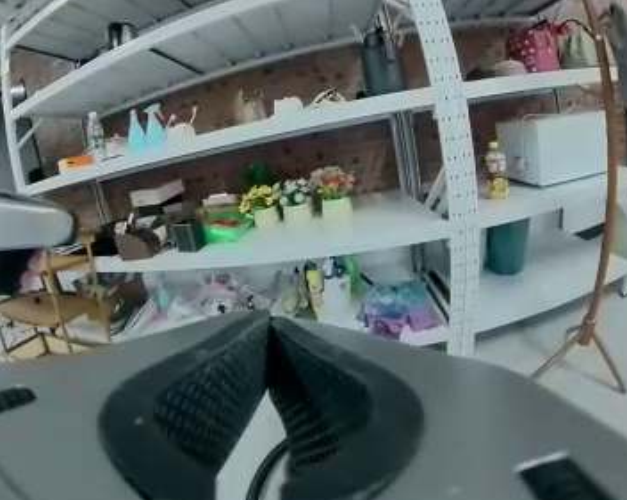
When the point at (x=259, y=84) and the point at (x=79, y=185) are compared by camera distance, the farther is the point at (x=79, y=185).
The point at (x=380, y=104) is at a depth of 71.5 centimeters.
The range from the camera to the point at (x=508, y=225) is 106.7 centimeters.
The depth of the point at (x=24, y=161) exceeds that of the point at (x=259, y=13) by 27.3 centimeters.
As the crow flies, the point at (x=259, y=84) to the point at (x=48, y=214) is 143.4 centimeters.
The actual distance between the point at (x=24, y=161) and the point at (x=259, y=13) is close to 152.1 centimeters.
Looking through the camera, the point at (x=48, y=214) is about 12.8 centimeters away.
